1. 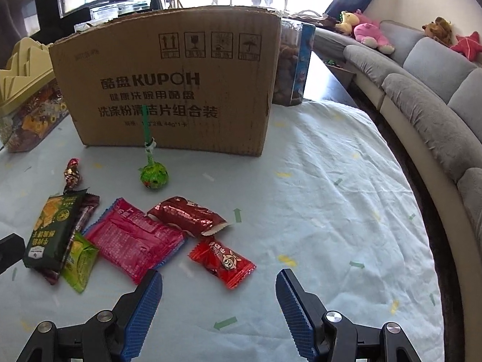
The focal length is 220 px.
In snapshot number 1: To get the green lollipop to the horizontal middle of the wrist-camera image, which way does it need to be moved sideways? right
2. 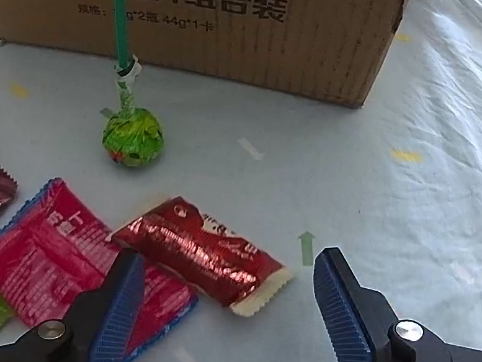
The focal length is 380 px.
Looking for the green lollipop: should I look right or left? left
